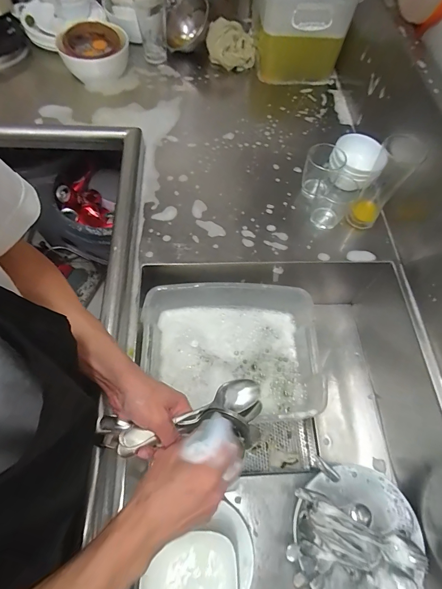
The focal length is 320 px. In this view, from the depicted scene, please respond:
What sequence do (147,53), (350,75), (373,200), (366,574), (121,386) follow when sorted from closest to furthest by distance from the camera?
1. (121,386)
2. (366,574)
3. (373,200)
4. (350,75)
5. (147,53)

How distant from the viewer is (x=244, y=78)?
0.95 m

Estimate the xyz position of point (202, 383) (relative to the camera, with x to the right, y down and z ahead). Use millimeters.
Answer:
(-36, 169, 604)

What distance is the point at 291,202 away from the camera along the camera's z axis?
2.330ft

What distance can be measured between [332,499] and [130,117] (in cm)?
97.2

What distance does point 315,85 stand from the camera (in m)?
0.90

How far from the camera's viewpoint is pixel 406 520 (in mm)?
572

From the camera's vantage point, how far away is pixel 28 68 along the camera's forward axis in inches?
38.30

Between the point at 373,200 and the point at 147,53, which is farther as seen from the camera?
the point at 147,53

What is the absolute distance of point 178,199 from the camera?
70.2 centimetres

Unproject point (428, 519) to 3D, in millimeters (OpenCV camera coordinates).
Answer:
(375, 406, 575)

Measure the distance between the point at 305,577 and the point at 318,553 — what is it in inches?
1.61

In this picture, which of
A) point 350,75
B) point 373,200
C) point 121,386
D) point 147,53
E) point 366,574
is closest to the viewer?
point 121,386

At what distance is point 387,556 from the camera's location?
1.786 ft

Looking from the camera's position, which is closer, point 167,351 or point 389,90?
point 167,351

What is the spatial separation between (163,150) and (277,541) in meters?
0.88

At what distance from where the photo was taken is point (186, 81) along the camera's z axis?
958 mm

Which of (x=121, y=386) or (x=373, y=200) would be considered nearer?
(x=121, y=386)

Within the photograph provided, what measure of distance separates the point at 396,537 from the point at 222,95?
1146mm

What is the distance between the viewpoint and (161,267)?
2.067 ft

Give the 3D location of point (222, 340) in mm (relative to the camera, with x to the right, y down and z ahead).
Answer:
(3, 93, 646)

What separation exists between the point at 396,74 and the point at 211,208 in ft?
1.54

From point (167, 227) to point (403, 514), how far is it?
70.3 cm
